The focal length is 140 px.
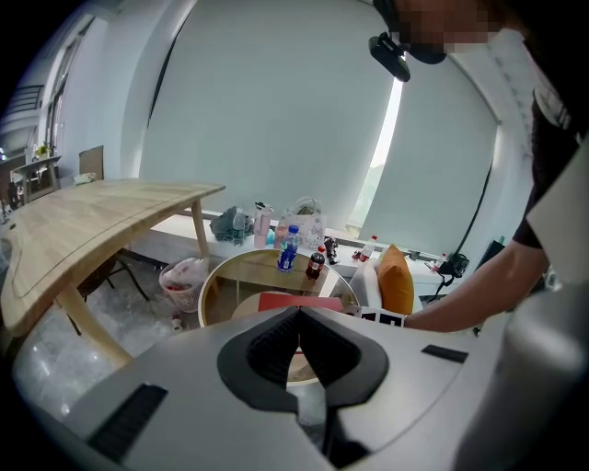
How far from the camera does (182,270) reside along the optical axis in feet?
2.005

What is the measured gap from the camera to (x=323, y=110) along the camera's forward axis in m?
0.640

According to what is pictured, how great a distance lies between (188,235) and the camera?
29.29 inches

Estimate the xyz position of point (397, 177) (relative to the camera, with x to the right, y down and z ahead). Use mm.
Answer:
(693, -426, 801)

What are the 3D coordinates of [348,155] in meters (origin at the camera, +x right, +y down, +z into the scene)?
(0.323, -0.521, 0.777)

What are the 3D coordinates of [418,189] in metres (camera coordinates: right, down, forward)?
(0.934, -0.374, 0.844)

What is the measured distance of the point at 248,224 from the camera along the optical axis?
850 mm

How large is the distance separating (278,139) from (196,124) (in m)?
0.538

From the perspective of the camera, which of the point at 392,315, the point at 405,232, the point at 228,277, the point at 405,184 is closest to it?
the point at 392,315

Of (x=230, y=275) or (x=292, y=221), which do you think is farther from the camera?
(x=292, y=221)

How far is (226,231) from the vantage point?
30.05 inches

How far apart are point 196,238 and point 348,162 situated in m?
1.059

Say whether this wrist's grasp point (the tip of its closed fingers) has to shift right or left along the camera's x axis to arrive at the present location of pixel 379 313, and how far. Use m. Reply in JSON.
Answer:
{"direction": "right", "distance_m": 0.136}

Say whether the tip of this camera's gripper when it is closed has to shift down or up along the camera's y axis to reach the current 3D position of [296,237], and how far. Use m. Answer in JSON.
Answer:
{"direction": "up", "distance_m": 0.055}

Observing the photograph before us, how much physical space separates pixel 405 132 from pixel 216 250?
144.9 centimetres

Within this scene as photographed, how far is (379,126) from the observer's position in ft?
2.227

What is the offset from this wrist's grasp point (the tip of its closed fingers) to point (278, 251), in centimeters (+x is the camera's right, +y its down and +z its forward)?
(-10.5, 1.6, 60.9)

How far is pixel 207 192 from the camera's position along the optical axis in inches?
17.50

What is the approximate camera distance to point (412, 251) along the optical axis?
1139mm

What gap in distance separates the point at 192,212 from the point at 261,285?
46.0 centimetres

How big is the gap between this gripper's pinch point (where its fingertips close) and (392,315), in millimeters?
205

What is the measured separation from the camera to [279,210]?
927 mm

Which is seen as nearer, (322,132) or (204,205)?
(322,132)

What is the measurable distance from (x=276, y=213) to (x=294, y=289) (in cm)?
57.0

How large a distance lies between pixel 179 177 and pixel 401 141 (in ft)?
4.971

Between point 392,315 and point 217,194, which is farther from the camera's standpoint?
point 217,194

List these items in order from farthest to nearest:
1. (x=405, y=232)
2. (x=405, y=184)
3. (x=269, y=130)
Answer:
(x=405, y=232), (x=405, y=184), (x=269, y=130)
